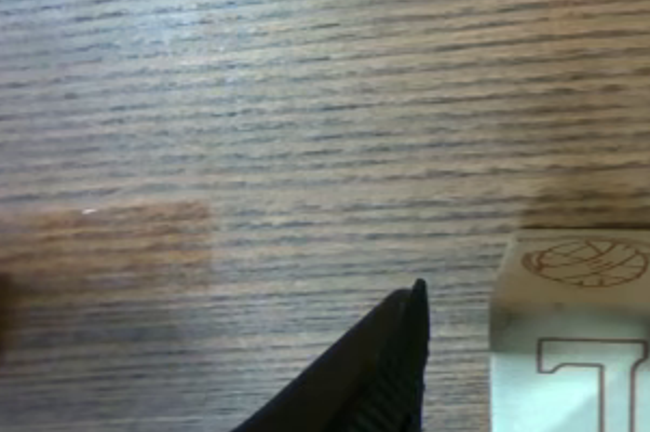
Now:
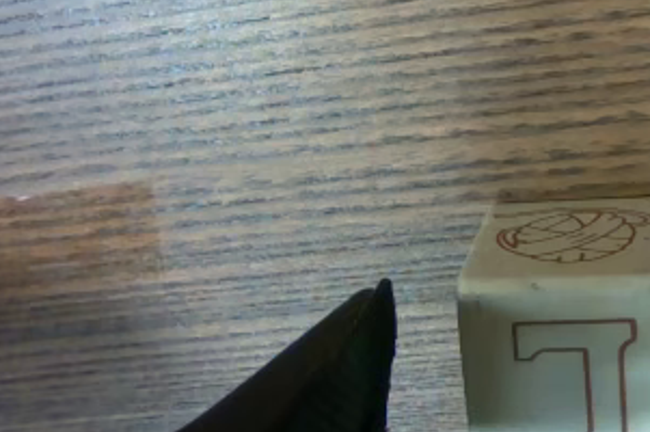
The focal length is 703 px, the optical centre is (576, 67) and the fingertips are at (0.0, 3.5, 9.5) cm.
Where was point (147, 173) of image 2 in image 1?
[206, 194]
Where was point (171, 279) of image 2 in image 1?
[220, 293]
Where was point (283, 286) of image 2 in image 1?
[326, 303]
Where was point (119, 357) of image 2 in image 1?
[166, 363]
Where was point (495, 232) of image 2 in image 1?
[521, 254]
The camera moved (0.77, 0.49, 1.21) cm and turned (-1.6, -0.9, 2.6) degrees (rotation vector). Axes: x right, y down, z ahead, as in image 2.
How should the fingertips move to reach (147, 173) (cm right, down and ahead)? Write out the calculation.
Match in image 1: (206, 194)
Lens distortion: small
Without the rotation = (206, 194) rotated by (1.6, 0.9, -2.6) degrees = (227, 189)
Parallax in x = 227 − 147 = 80 px
Pixels from centre = 227 − 576 = -349 px
Depth = (focal length × move right − pixels from centre × move ahead) / parallax = (703 × 0.77 − (-349) × 1.21) / 80 = (541.31 − (-422.29)) / 80 = 963.6 / 80 = 12.0 cm
Right of the camera = (x − centre x) × depth / focal length = (147 − 576) × 12.0 / 703 = -7.3 cm
Down from the camera = (y − centre y) × depth / focal length = (173 − 67) × 12.0 / 703 = 1.8 cm
From the fingertips = (right, down, depth) − fingertips = (-7.3, 1.8, 12.0) − (0.0, 3.5, 9.5) = (-7.3, -1.7, 2.5) cm
Between the fingers? no
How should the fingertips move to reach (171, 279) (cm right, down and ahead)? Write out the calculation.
Match in image 1: (220, 293)
Lens distortion: small
Without the rotation = (220, 293) rotated by (1.6, 0.9, -2.6) degrees = (247, 285)
Parallax in x = 247 − 171 = 76 px
Pixels from centre = 247 − 576 = -329 px
Depth = (focal length × move right − pixels from centre × move ahead) / parallax = (703 × 0.77 − (-329) × 1.21) / 76 = (541.31 − (-398.09)) / 76 = 939.4 / 76 = 12.4 cm
Right of the camera = (x − centre x) × depth / focal length = (171 − 576) × 12.4 / 703 = -7.1 cm
Down from the camera = (y − centre y) × depth / focal length = (279 − 67) × 12.4 / 703 = 3.7 cm
From the fingertips = (right, down, depth) − fingertips = (-7.1, 3.7, 12.4) − (0.0, 3.5, 9.5) = (-7.1, 0.2, 2.9) cm
Between the fingers? no
